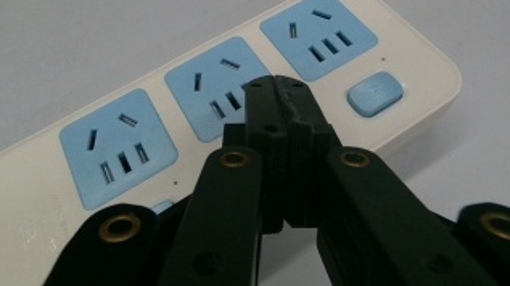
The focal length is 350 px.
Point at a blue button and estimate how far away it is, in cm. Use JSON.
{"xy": [375, 92], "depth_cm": 11.7}
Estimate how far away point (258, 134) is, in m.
0.080
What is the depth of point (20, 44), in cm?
18.7
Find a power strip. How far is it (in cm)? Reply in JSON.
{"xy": [119, 155], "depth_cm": 11.7}
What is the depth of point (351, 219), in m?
0.064
